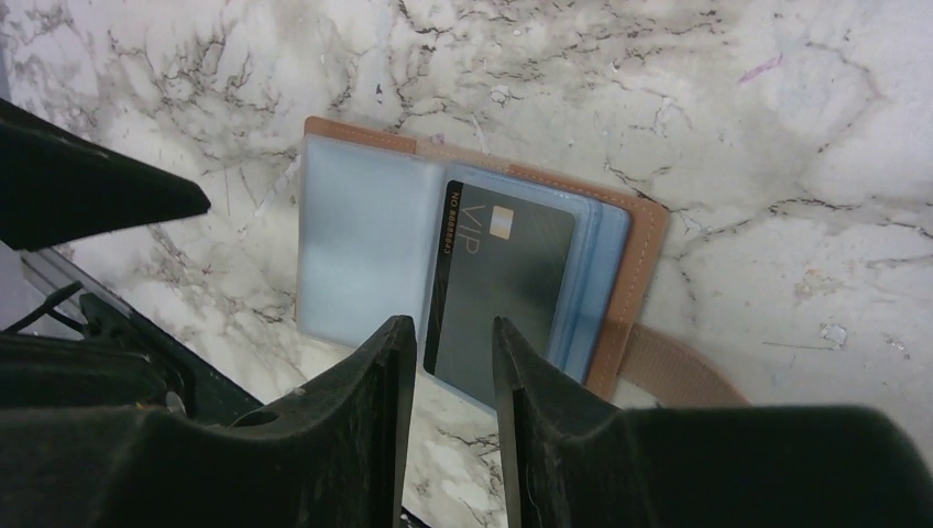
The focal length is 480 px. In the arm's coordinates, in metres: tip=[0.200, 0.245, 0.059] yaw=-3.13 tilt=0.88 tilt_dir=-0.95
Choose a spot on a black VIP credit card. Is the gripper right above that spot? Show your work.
Black VIP credit card: at (506, 235)
Spot straight below the gripper: (510, 302)
Offset right in the picture ~ -0.002 m
Offset up in the picture ~ 0.025 m
Picture right, in the arm's axes = (cos(yaw), sin(yaw)) = (cos(-3.13), sin(-3.13)) = (-1.000, -0.012)
Picture up, in the arm's axes = (-sin(yaw), cos(yaw)) = (0.012, -1.000)
Move = offset right * picture right + offset up * picture up = -0.002 * (-1.000, -0.012) + 0.025 * (0.012, -1.000) = (0.002, -0.025) m
Target = tip + move = (0.200, 0.245) + (0.002, -0.025) = (0.202, 0.220) m
Distance to move = sqrt(0.002**2 + (-0.025)**2) = 0.025 m
Lined up (within 0.02 m)? 0.025 >= 0.02, so no
